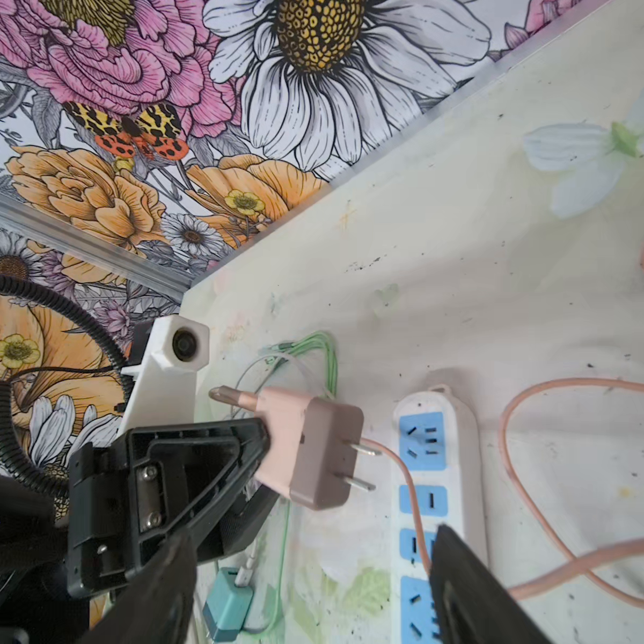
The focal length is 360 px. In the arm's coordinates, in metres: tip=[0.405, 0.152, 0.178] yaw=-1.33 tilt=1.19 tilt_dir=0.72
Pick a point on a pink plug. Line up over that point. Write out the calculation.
Pink plug: at (310, 452)
Going straight down, the gripper lands at: (547, 548)
Offset right in the image ~ -0.031 m
Offset up in the image ~ 0.032 m
Image right, in the arm's axes = (cos(yaw), sin(yaw)) = (cos(-1.33), sin(-1.33)) = (0.238, -0.971)
Image up, in the arm's axes = (-sin(yaw), cos(yaw)) = (0.971, 0.238)
Move = offset right * image right + offset up * image up = -0.031 * (0.238, -0.971) + 0.032 * (0.971, 0.238) = (0.024, 0.038) m
Goal = tip + move = (0.405, 0.152) + (0.024, 0.038) = (0.429, 0.190) m
Length of the move = sqrt(0.024**2 + 0.038**2) = 0.045 m
Already lined up (within 0.02 m)? 0.045 >= 0.02, so no
